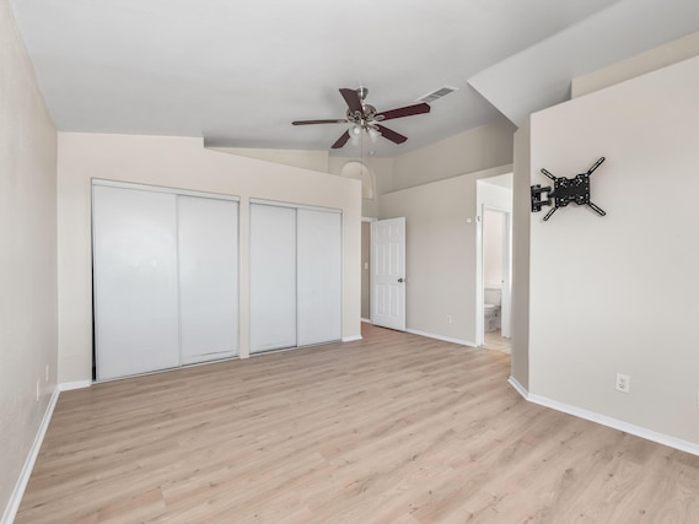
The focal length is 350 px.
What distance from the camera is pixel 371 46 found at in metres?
2.66

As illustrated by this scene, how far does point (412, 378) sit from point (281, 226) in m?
2.57

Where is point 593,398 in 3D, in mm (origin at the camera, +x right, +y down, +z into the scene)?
(1938, 1081, 2740)

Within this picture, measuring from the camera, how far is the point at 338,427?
260 cm

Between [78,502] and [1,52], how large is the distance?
2263 millimetres

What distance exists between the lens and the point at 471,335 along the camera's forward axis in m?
4.98

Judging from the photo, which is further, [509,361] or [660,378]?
[509,361]

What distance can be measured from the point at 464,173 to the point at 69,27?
4.76 meters

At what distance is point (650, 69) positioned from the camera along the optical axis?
262cm

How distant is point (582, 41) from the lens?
2.69 metres

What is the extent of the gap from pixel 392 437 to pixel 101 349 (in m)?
3.05

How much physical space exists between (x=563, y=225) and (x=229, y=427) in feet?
10.3

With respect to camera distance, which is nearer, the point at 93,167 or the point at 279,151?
the point at 93,167

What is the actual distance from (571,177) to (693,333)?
1377mm

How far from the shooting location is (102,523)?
1640 mm

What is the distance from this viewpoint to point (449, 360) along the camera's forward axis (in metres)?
4.34

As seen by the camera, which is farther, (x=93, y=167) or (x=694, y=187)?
(x=93, y=167)

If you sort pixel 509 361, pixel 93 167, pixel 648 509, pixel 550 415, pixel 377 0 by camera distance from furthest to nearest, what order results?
pixel 509 361 → pixel 93 167 → pixel 550 415 → pixel 377 0 → pixel 648 509

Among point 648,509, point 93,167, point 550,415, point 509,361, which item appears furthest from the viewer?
point 509,361

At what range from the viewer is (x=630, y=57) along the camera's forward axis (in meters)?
2.70

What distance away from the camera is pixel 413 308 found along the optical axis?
590 cm

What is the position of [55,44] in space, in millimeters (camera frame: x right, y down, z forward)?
(-1837, -1361, 2157)

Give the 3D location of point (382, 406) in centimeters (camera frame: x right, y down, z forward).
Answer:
(29, 125, 297)
